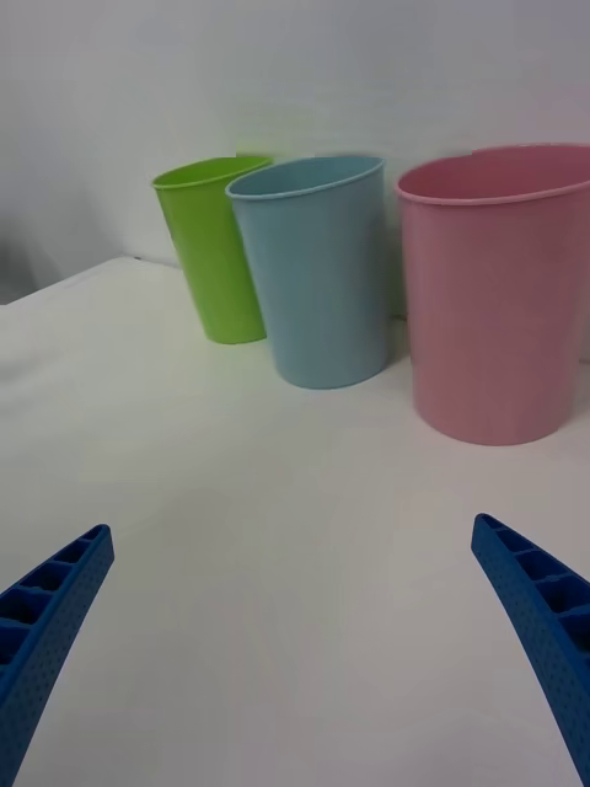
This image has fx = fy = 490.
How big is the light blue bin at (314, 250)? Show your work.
Physical size ≈ 26.6 cm
Edge pixels: (305, 159), (309, 388)
Size in the image = √((309 - 305)² + (388 - 159)²) = 229 px
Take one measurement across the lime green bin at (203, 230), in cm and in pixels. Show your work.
Physical size ≈ 24.9 cm
Edge pixels: (205, 334), (213, 159)
Size in the image = √((213 - 205)² + (334 - 159)²) = 175 px
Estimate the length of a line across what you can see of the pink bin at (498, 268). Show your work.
Physical size ≈ 26.5 cm
Edge pixels: (493, 149), (493, 444)
Size in the image = 444 - 149 = 295 px
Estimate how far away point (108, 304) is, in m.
0.917
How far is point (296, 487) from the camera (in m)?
0.441
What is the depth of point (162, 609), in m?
0.362
